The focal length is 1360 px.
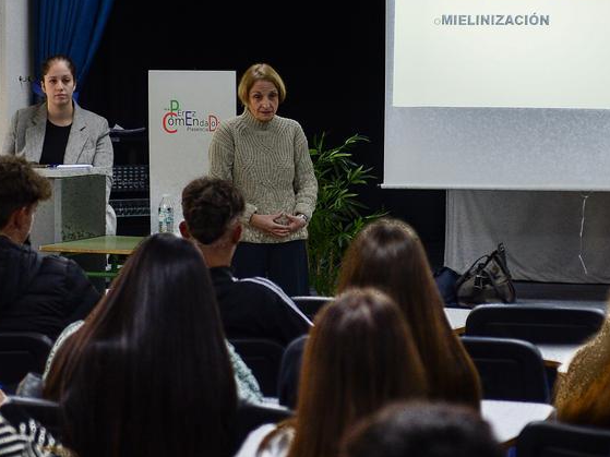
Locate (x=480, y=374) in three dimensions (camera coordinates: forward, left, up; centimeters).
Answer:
(318, -41, -34)

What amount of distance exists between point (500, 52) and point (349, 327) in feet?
18.2

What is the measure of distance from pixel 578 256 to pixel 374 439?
6.96m

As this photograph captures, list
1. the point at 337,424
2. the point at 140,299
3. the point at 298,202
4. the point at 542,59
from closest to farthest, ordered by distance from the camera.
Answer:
1. the point at 337,424
2. the point at 140,299
3. the point at 298,202
4. the point at 542,59

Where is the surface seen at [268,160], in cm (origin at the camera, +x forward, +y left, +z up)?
(546, 14, 27)

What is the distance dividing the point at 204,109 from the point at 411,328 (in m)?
4.71

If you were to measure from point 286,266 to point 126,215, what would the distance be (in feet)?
9.84

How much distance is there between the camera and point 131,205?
825 centimetres

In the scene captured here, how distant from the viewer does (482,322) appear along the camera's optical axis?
3664 millimetres

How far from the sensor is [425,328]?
8.18ft

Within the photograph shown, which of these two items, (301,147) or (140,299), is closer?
(140,299)

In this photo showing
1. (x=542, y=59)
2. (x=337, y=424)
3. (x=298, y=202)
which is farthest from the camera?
(x=542, y=59)

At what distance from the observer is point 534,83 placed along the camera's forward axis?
709 centimetres

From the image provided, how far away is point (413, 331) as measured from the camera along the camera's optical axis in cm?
250

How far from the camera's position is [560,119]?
7131mm

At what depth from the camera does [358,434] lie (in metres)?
1.35

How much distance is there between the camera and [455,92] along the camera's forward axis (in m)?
7.14

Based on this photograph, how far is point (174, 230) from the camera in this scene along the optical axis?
6725 mm

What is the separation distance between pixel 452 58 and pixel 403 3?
0.38 metres

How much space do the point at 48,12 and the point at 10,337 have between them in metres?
5.39

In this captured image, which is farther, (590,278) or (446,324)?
(590,278)

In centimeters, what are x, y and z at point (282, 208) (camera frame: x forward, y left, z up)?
(548, 9, 8)

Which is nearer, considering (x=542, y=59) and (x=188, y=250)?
(x=188, y=250)
